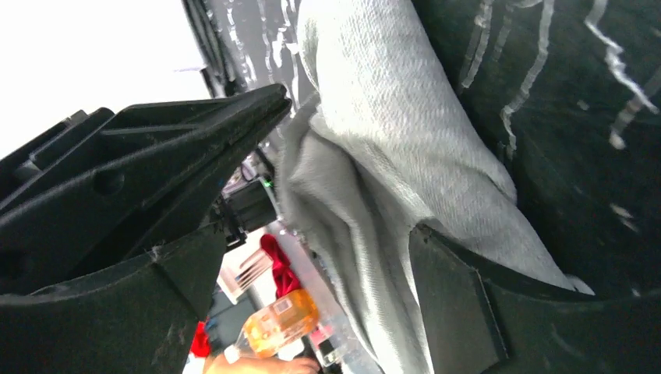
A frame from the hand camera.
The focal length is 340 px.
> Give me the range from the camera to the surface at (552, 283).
96mm.
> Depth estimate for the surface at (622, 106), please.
69mm.
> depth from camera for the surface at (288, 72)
236mm.
